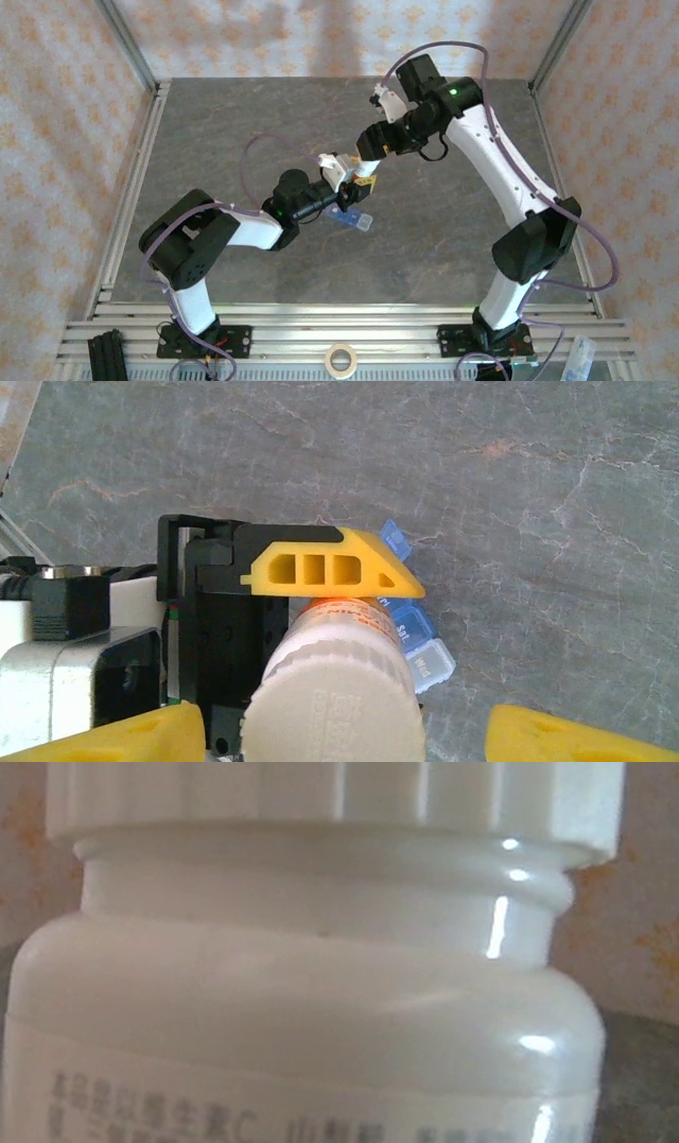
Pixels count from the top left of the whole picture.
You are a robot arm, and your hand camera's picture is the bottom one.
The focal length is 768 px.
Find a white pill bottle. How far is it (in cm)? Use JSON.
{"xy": [300, 1093], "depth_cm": 5.0}
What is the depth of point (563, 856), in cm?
5.9
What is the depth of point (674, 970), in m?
0.57
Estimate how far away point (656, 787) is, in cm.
53.0
